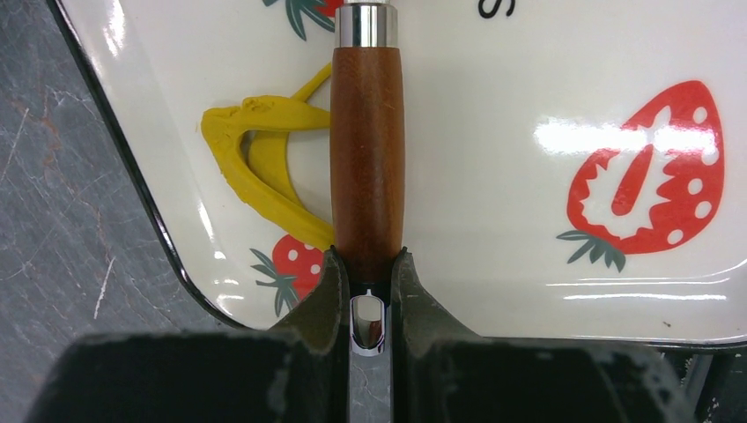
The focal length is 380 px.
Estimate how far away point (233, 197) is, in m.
0.179
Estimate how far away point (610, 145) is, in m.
0.129
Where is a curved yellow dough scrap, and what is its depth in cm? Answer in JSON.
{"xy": [273, 115], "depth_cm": 14.8}
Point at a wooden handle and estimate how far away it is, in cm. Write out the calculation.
Pixel: (366, 131)
Edge pixels: (330, 165), (403, 165)
Apparent size = 403 − 330 = 73 px
Actual size ≈ 2.4 cm
Depth = focal length × actual size ÷ apparent size = 380 × 2.4 ÷ 73 = 12.5 cm
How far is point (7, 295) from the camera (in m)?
0.279
